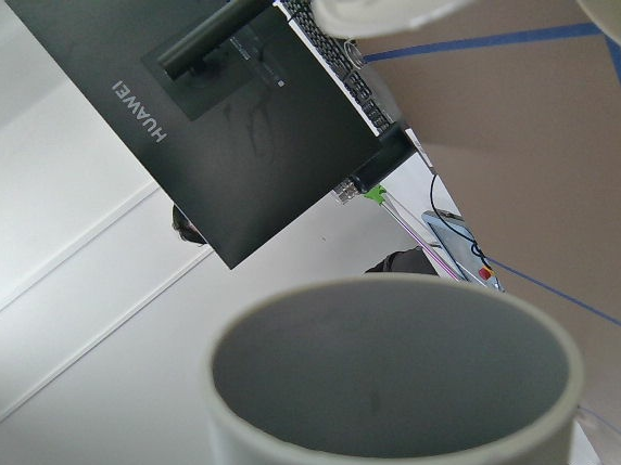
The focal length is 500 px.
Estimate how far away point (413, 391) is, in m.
0.150
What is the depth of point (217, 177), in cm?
76.3
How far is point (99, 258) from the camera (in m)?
2.480
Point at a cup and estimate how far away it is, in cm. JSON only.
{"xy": [370, 396], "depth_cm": 15.1}
